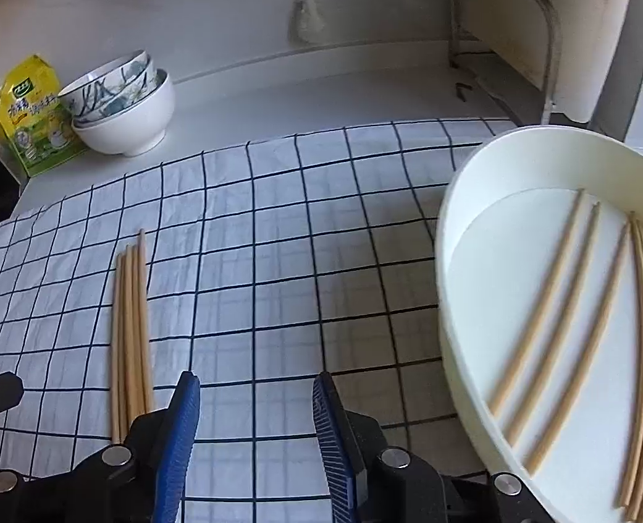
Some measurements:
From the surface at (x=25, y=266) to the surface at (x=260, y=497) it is 36 cm.
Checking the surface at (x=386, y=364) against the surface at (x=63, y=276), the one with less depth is the surface at (x=386, y=364).
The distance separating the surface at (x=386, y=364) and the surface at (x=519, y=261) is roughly 12 cm.
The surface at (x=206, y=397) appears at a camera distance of 24 cm.
